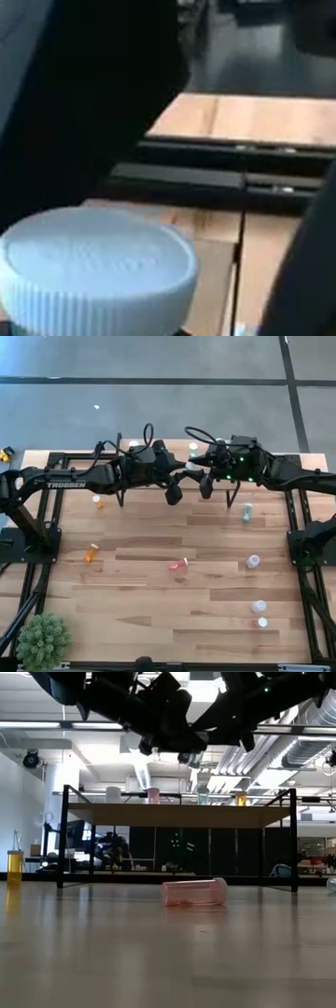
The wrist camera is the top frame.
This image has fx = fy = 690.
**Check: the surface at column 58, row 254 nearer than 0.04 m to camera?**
no

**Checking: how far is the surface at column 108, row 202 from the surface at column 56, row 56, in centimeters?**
about 46.4 cm

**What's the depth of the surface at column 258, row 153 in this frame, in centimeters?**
about 58.4 cm

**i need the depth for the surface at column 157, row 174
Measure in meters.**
about 0.573 m

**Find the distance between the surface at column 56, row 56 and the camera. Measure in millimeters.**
about 105 mm

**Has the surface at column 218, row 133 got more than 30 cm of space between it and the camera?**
yes

